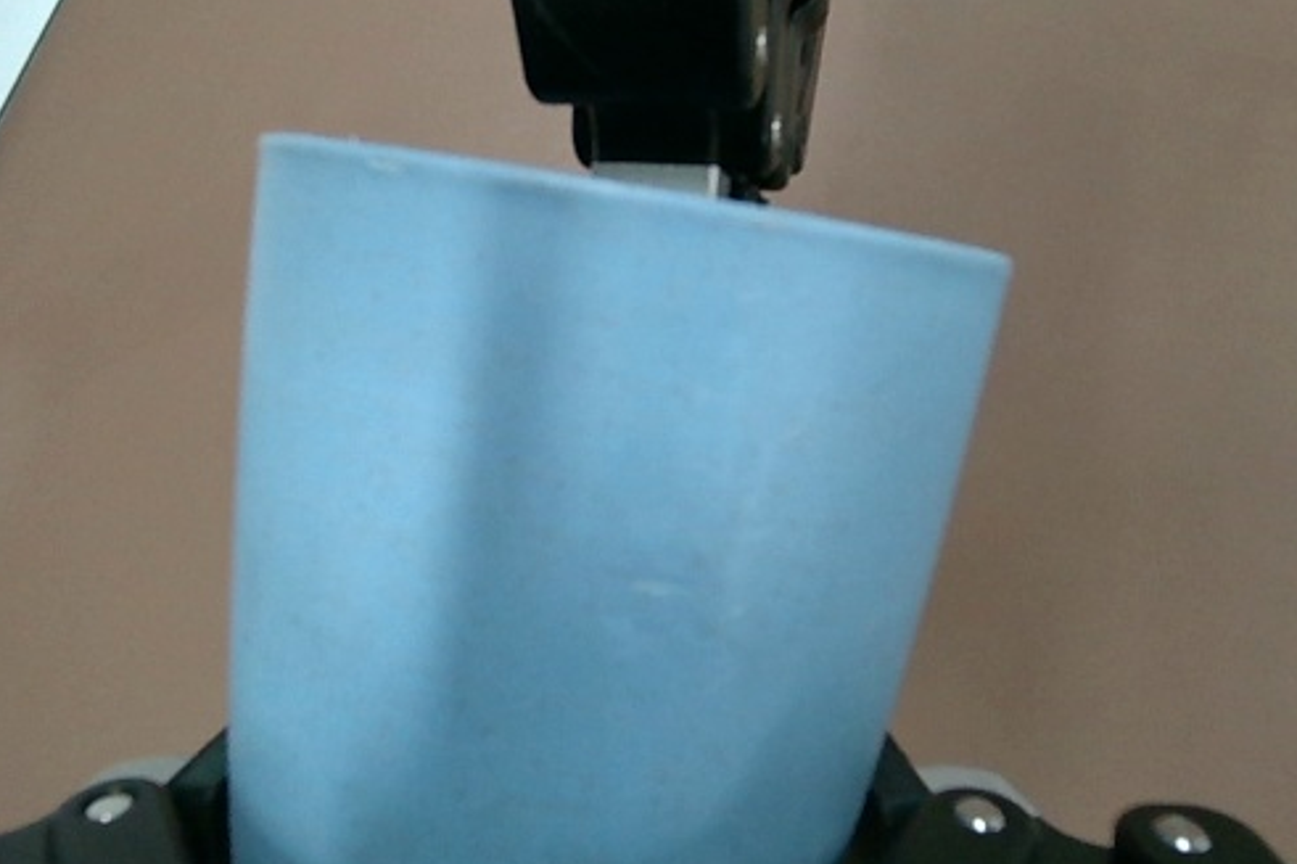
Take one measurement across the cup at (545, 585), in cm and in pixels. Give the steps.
Physical span: about 7.1 cm
Opposite edges: (235, 542), (913, 636)
Span in the image = sqrt((913 - 235)^2 + (636 - 542)^2) = 684 px
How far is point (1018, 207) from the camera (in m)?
0.62
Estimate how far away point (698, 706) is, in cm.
9.4
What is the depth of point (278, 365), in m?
0.09
